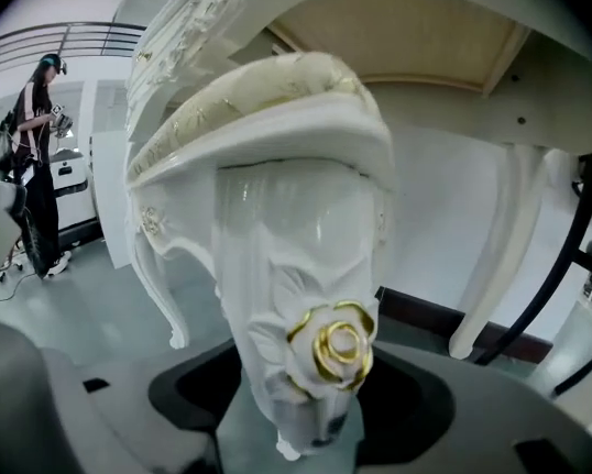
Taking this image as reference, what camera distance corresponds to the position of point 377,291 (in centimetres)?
49.0

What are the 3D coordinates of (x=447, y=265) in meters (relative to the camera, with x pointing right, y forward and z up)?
(0.420, 0.366, -0.067)

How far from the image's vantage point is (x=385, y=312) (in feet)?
1.579

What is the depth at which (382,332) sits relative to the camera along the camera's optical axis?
435mm

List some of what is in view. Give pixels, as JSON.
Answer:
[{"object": "gold rose", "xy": [329, 345]}]

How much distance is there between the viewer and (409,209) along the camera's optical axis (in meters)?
0.393

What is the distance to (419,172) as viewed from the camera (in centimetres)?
35.3

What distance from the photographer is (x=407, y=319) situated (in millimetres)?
442

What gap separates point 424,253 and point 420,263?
1.20 inches

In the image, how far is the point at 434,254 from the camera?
38.3cm

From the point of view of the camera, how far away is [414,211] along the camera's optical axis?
1.275ft

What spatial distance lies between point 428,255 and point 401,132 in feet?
1.073

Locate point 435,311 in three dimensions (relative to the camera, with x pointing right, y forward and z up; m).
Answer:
(0.432, 0.393, -0.216)
